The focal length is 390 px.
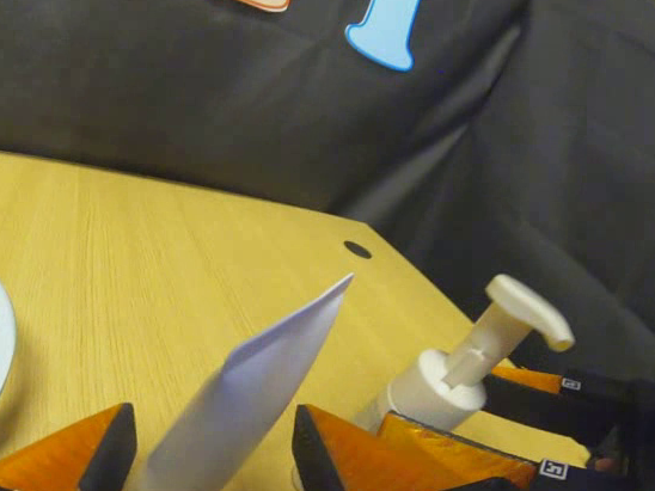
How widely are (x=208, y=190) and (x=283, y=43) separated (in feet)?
0.951

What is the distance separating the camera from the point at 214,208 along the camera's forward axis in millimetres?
520

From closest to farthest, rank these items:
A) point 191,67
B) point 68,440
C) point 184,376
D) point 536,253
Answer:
point 68,440 < point 184,376 < point 191,67 < point 536,253

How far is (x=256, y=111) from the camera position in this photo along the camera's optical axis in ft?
1.777

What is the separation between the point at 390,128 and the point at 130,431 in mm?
701

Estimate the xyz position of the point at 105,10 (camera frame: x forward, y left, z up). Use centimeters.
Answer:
(33.6, 24.8, 34.9)

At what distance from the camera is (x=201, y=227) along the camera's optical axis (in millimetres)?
450

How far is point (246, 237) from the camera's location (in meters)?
0.486

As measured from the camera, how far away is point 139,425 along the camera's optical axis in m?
0.176

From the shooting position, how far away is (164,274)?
0.327m

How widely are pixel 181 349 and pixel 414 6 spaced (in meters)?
0.712

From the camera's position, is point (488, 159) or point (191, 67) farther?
point (488, 159)

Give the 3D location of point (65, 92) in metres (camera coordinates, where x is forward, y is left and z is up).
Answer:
(0.373, 0.323, 0.237)

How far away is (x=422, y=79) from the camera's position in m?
0.669

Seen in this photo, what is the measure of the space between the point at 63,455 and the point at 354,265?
0.506 meters

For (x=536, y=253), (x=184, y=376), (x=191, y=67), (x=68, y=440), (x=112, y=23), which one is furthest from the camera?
(x=536, y=253)

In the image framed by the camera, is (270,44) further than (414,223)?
No

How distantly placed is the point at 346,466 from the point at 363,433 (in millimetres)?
25

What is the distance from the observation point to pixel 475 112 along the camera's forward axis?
2.600ft

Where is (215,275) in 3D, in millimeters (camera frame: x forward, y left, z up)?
(368, 111, -34)

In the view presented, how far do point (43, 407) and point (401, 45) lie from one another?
2.421ft

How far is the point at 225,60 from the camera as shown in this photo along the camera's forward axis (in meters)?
0.469

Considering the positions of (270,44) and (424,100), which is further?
(424,100)
